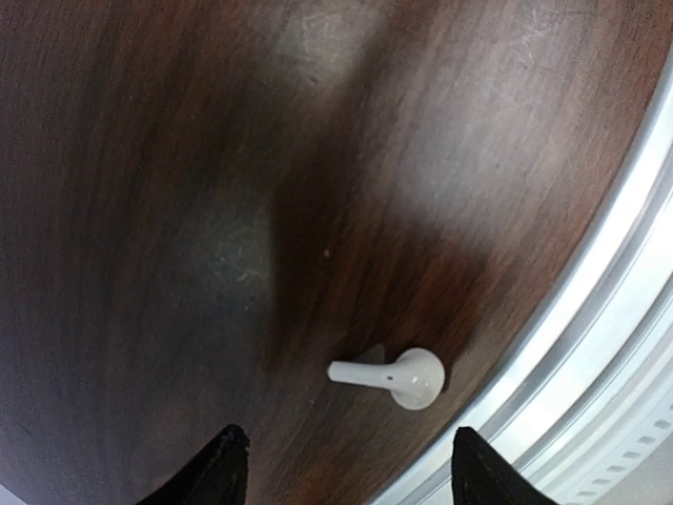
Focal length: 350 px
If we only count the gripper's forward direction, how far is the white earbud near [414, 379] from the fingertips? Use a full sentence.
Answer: The fingertips would draw even with the white earbud near [414, 379] after a forward move of 1.1 cm.
